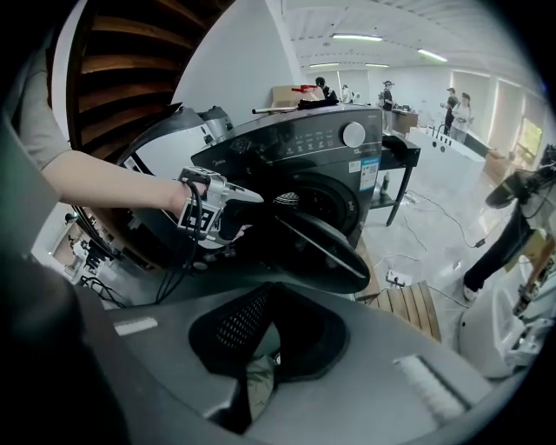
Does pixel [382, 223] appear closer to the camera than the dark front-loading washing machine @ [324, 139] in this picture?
No.

